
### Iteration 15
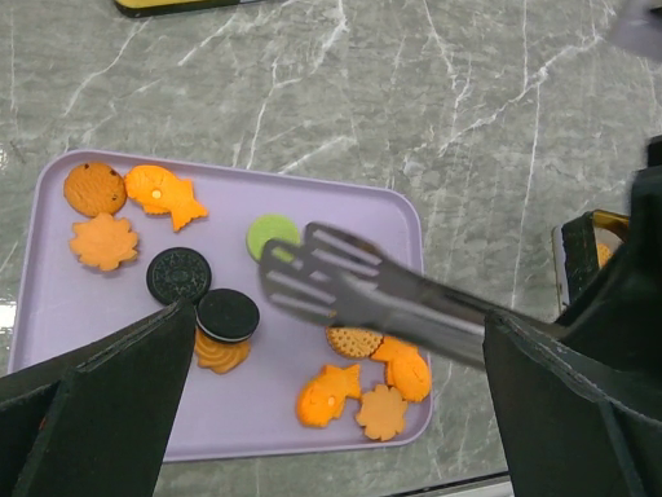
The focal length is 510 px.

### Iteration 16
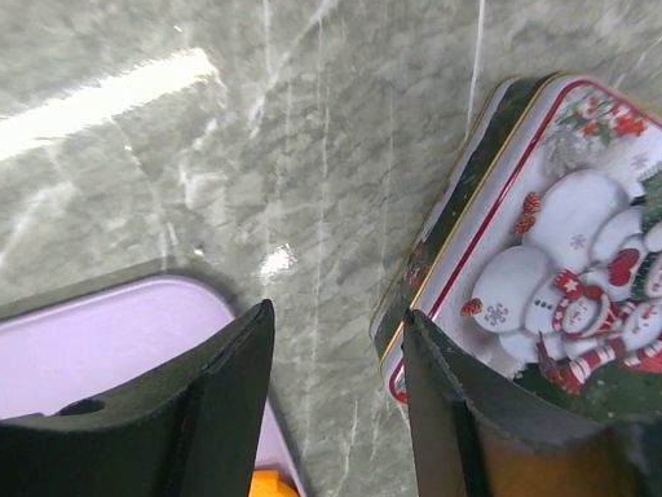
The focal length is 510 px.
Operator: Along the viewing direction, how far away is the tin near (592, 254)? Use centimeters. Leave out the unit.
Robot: 22.2
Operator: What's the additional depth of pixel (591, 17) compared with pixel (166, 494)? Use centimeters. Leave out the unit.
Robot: 18.2
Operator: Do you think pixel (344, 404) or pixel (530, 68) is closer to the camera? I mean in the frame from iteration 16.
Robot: pixel (530, 68)
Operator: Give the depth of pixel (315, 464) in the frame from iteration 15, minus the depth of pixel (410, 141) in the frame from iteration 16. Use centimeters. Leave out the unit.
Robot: 12.0
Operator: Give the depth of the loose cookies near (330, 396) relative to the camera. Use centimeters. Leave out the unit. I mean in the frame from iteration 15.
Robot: 38.6
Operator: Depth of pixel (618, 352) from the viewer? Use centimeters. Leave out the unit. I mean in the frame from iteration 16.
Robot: 24.0
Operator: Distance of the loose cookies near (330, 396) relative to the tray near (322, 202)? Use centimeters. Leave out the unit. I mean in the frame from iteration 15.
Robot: 16.6
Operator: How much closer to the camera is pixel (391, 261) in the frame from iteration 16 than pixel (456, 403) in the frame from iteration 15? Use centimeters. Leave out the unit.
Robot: 15.5
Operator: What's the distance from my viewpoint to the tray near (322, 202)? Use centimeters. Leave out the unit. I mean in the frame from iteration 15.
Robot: 44.8
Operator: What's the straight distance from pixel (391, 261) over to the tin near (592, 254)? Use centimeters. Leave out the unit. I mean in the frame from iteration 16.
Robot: 10.4
